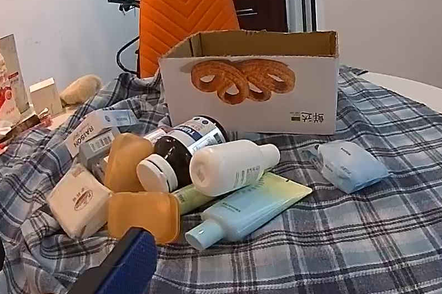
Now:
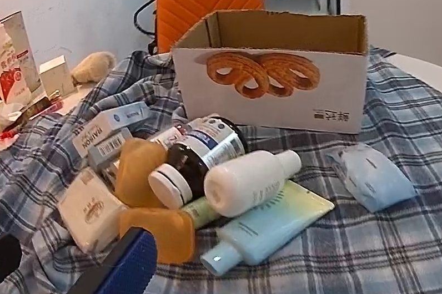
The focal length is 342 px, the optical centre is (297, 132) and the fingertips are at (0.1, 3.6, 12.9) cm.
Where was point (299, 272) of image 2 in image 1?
[281, 244]
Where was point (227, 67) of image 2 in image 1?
[210, 75]
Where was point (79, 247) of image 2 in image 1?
[66, 233]
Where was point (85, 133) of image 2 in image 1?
[77, 132]
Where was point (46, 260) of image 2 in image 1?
[34, 244]
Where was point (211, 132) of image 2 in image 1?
[196, 127]
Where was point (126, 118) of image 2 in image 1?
[116, 120]
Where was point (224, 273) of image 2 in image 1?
[207, 247]
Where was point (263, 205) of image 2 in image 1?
[245, 189]
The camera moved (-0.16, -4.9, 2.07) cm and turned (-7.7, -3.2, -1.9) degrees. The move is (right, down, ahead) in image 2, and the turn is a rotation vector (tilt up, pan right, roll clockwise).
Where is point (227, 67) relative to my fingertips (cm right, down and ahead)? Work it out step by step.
Match in image 1: (210, 75)
Lens distortion: small
Without the rotation = (210, 75) rotated by (7.7, 3.2, 1.9) degrees = (230, 25)
Shift in y = 25 - 67 = -42 px
Pixels from centre = 25 - 132 = -107 px
Depth = (focal length * move down - pixels from centre * move ahead) / shift = (342 * (-4.9) - (-107) * 2.07) / (-42) = (-1675.8 - (-221.49)) / (-42) = -1454.31 / (-42) = 34.6 cm
Right of the camera ≈ -7.3 cm
Down from the camera ≈ -6.7 cm
Offset = (right, down, depth) - fingertips = (-7.3, -6.7, 34.6) - (0.1, 3.6, 12.9) = (-7.4, -10.3, 21.7) cm
Between the fingers? no
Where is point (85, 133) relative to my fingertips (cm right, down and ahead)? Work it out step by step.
Match in image 1: (77, 132)
Lens distortion: significant, but it mostly cancels in the depth
Without the rotation = (77, 132) rotated by (7.7, 3.2, 1.9) degrees = (102, 80)
Shift in y = 80 - 133 = -53 px
Pixels from centre = 80 - 132 = -52 px
Depth = (focal length * move down - pixels from centre * move ahead) / shift = (342 * (-4.9) - (-52) * 2.07) / (-53) = (-1675.8 - (-107.64)) / (-53) = -1568.16 / (-53) = 29.6 cm
Right of the camera ≈ -21.3 cm
Down from the camera ≈ 0.1 cm
Offset = (right, down, depth) - fingertips = (-21.3, 0.1, 29.6) - (0.1, 3.6, 12.9) = (-21.4, -3.5, 16.7) cm
Between the fingers? no
